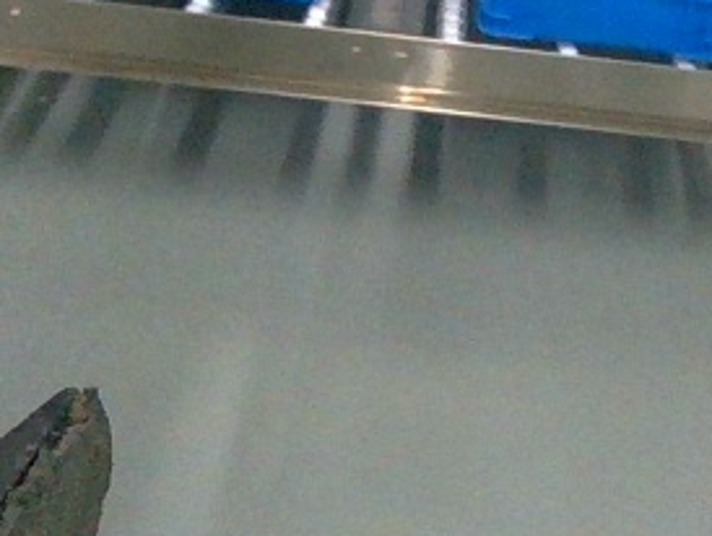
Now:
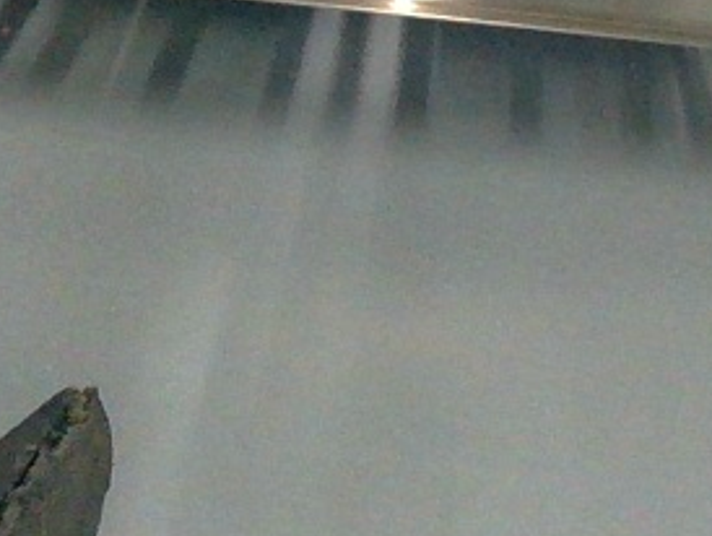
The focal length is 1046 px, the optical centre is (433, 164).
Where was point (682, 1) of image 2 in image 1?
[677, 100]
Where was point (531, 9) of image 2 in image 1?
[534, 105]
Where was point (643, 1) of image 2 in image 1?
[639, 100]
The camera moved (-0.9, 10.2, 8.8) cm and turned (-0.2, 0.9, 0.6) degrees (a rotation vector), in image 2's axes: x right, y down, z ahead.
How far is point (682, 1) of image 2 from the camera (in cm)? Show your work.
Match in image 1: (677, 100)
Lens distortion: small
Corrected for the turn = (677, 100) rotated by (0.2, -0.9, -0.6) degrees = (659, 94)
Shift in y = 94 - 1 = 93 px
Pixels from centre = 94 - 164 = -70 px
Depth = (focal length × move down - pixels from centre × move ahead) / shift = (1046 × 10.2 - (-70) × 8.8) / 93 = (10669.2 - (-616)) / 93 = 11285.2 / 93 = 121.3 cm
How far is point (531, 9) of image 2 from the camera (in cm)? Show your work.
Match in image 1: (534, 105)
Lens distortion: small
Corrected for the turn = (534, 105) rotated by (0.2, -0.9, -0.6) degrees = (517, 100)
Shift in y = 100 - 9 = 91 px
Pixels from centre = 100 - 164 = -64 px
Depth = (focal length × move down - pixels from centre × move ahead) / shift = (1046 × 10.2 - (-64) × 8.8) / 91 = (10669.2 - (-563.2)) / 91 = 11232.4 / 91 = 123.4 cm
